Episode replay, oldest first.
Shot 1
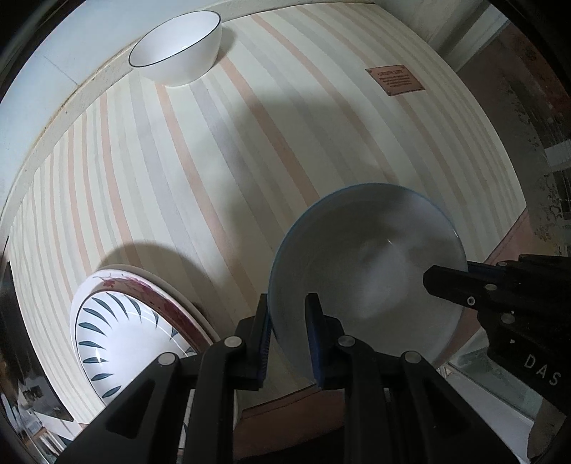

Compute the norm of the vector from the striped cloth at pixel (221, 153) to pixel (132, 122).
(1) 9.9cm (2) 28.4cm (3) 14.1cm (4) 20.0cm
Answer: (3) 14.1cm
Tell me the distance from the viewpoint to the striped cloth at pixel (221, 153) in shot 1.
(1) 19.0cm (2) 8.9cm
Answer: (1) 19.0cm
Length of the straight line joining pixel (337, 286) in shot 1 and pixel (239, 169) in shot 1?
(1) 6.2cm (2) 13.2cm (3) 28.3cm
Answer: (2) 13.2cm
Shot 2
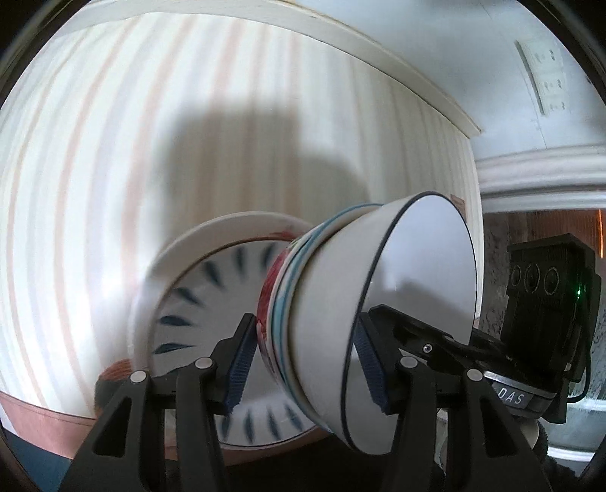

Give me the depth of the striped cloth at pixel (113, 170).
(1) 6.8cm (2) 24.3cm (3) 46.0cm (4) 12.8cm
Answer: (4) 12.8cm
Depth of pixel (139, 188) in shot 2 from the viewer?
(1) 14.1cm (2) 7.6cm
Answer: (1) 14.1cm
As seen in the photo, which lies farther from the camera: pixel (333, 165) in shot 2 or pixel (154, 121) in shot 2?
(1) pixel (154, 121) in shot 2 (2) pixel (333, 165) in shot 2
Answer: (2) pixel (333, 165) in shot 2
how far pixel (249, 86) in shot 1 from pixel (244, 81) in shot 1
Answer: 1.1cm
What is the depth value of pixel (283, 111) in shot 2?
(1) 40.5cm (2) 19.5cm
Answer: (2) 19.5cm
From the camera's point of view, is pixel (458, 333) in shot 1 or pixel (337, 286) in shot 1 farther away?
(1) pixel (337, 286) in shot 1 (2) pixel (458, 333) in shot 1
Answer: (2) pixel (458, 333) in shot 1
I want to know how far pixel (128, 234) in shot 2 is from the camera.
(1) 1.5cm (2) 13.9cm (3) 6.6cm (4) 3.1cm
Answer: (2) 13.9cm
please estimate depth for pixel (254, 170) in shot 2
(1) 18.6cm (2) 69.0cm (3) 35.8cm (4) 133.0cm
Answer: (1) 18.6cm
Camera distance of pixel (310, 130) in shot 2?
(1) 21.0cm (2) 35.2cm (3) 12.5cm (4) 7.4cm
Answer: (1) 21.0cm
